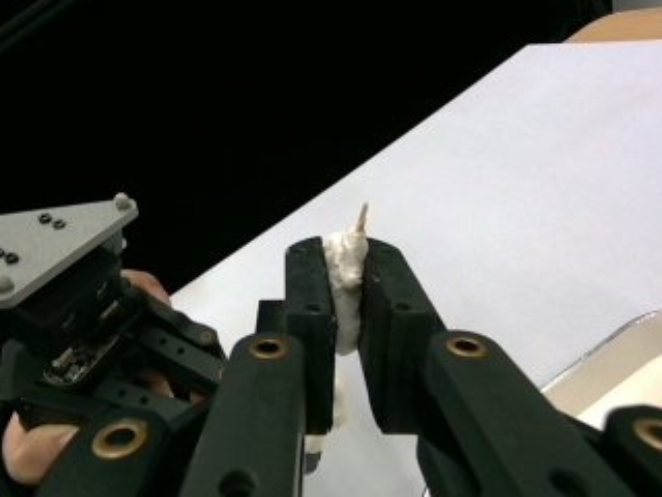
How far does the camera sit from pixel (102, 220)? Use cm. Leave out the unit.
14.8
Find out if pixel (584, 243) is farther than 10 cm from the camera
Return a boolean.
True
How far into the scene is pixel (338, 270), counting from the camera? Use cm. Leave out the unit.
10.1
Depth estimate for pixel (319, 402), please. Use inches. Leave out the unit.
3.1
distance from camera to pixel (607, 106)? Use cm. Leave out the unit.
35.5
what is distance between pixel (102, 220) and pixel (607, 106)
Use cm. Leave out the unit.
36.7
